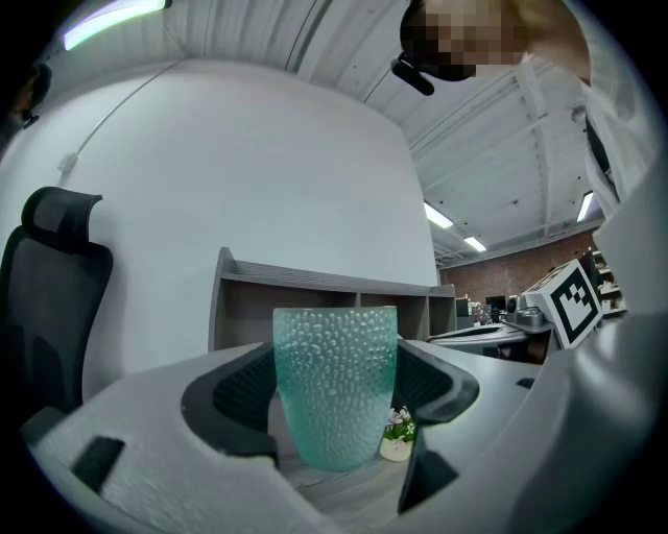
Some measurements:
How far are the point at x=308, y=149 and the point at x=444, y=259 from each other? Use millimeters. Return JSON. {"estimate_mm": 5519}
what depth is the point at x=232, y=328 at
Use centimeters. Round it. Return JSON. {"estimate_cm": 34}
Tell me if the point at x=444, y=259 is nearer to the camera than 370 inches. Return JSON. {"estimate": true}
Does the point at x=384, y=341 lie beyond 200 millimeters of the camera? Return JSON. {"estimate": false}
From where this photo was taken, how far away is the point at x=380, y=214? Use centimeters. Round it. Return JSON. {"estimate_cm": 68}
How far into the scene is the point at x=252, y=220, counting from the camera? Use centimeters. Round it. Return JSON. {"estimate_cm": 42}
